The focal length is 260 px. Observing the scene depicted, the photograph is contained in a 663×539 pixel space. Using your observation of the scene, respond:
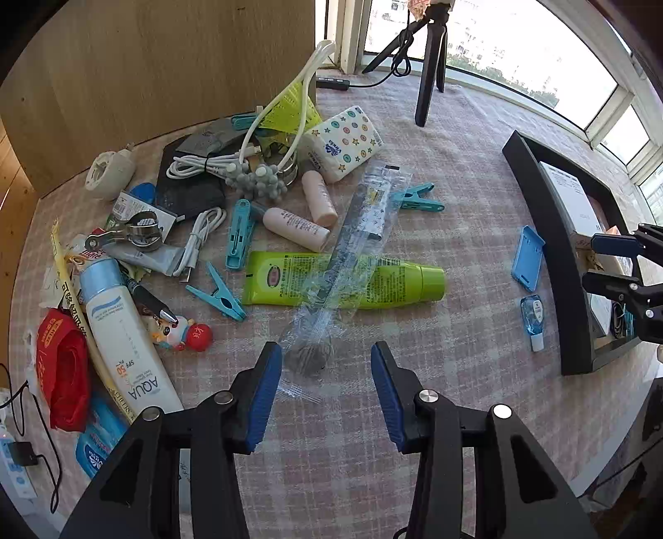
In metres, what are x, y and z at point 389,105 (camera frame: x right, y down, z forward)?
(0.086, -0.245, 0.287)

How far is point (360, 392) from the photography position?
17.0cm

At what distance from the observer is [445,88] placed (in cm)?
32.9

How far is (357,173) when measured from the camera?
0.769 ft

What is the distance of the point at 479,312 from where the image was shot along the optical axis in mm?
194

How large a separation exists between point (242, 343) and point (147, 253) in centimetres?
11.3

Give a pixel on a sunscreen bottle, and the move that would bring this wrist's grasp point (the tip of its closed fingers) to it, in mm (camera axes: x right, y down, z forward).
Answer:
[124, 332], offset (-151, 3, 12)

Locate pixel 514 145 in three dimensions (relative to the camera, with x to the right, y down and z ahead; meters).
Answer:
(0.261, -0.189, 0.247)

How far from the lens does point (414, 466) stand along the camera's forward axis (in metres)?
0.150

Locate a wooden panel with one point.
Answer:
(166, 62)

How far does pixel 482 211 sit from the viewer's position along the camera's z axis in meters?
0.232

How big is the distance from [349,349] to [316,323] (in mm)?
30

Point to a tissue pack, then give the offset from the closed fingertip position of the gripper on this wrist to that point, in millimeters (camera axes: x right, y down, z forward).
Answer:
[344,143], offset (15, -157, 73)

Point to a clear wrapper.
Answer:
(356, 249)

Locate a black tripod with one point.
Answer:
(431, 62)

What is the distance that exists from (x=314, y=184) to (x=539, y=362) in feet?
0.910

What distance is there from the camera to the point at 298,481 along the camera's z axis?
5.67 inches

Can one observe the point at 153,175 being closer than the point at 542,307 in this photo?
No

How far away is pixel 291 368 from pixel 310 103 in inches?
9.38

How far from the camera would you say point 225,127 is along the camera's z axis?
0.736ft

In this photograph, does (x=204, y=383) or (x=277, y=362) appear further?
(x=204, y=383)

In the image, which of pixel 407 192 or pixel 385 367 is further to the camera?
pixel 407 192

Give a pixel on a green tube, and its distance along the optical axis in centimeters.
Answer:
[398,282], 17.7 centimeters
